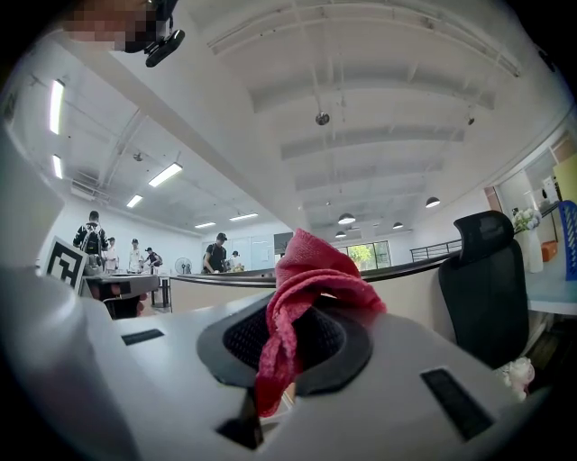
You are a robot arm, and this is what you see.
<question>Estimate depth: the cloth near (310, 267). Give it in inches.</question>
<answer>3.9</answer>
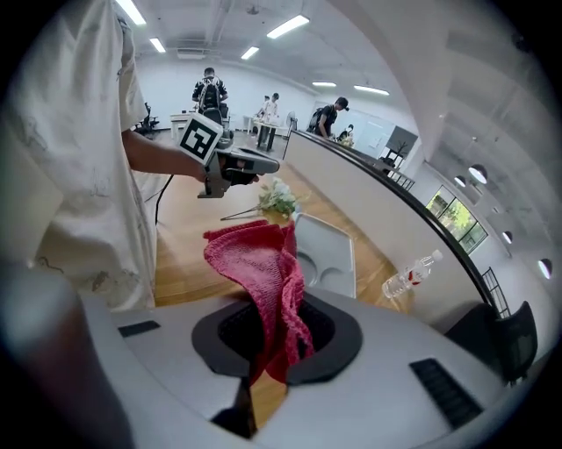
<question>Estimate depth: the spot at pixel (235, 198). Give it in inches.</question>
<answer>21.4</answer>
